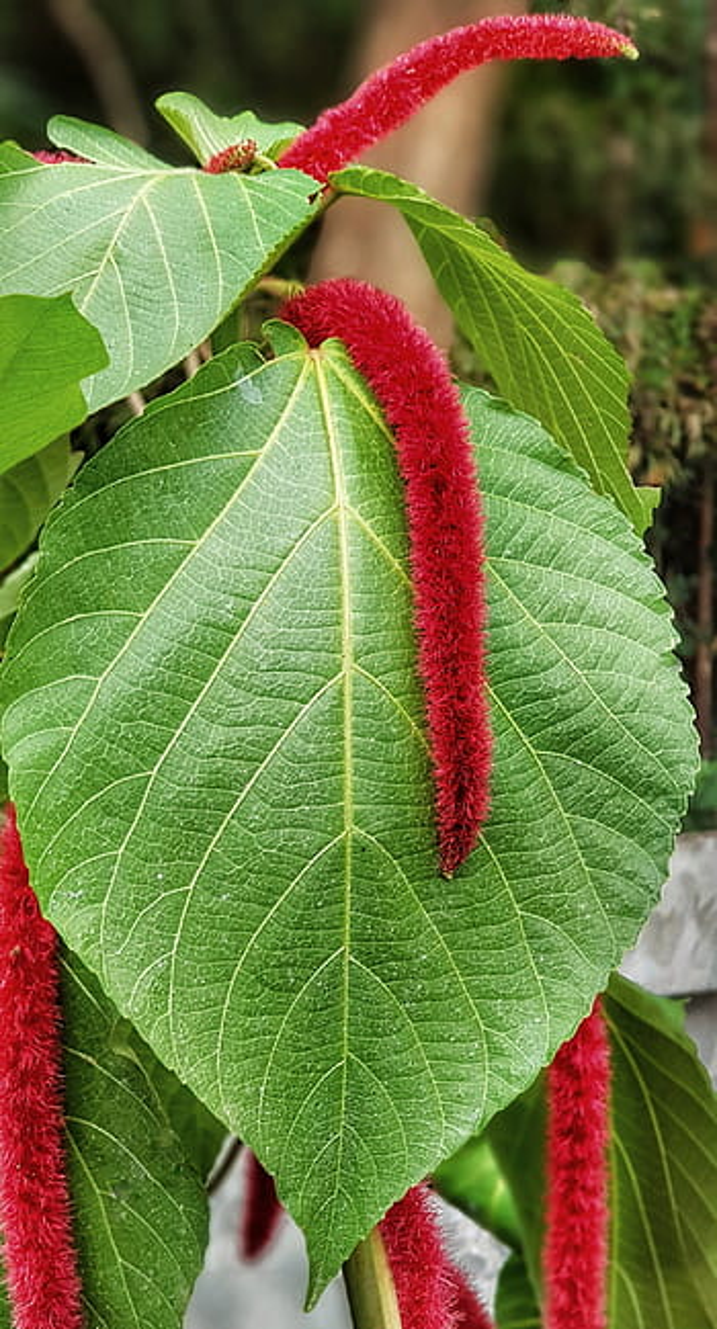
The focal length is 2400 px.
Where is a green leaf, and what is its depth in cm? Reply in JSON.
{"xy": [123, 1170], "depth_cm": 58.3}
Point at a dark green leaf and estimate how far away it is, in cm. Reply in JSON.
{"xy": [525, 338], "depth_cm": 61.8}
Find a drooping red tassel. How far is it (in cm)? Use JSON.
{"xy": [431, 533], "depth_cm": 52.3}
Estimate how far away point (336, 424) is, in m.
0.553
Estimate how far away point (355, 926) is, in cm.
52.6
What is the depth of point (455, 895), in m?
0.535
